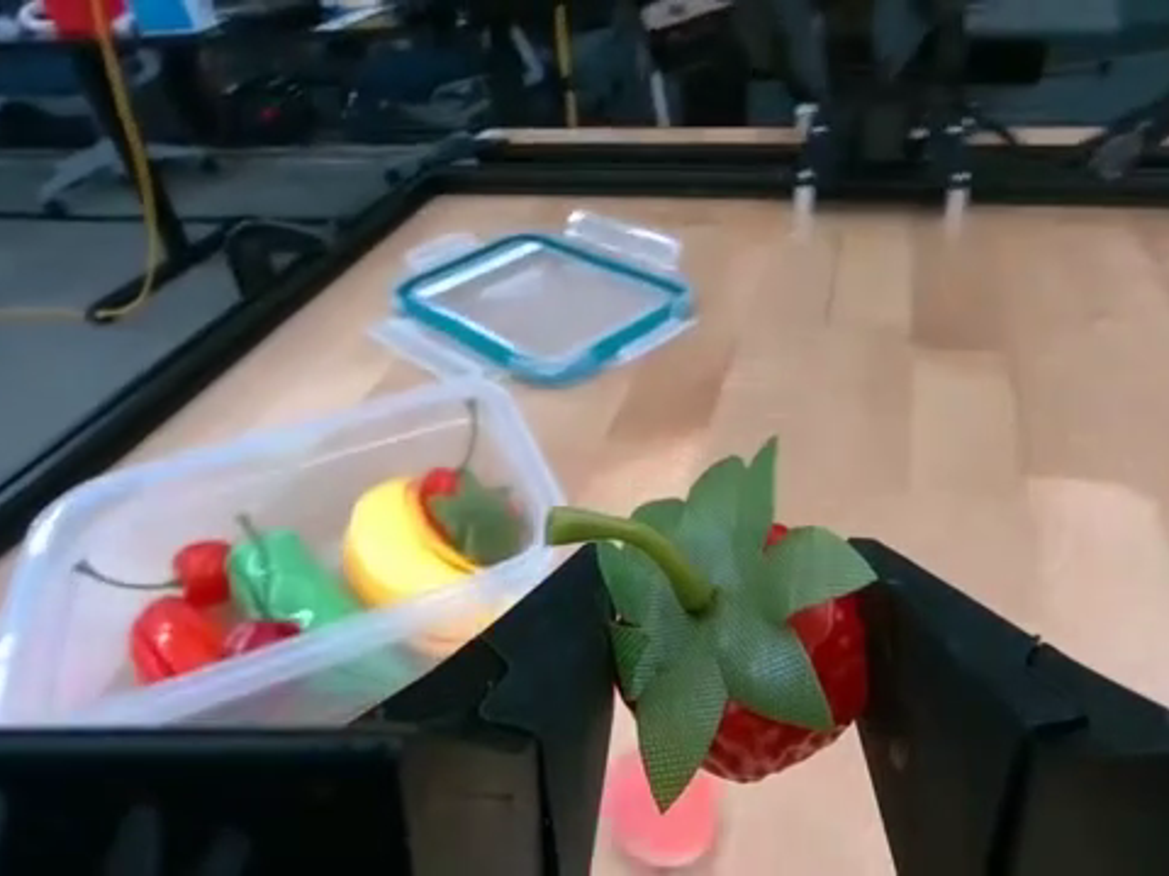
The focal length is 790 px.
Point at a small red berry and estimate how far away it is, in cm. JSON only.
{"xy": [203, 558], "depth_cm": 29.5}
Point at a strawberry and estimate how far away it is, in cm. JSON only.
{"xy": [739, 633], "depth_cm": 8.6}
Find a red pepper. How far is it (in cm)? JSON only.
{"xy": [176, 641], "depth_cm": 26.1}
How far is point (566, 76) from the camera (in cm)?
236.4
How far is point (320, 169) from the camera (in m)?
3.40
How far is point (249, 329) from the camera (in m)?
0.47
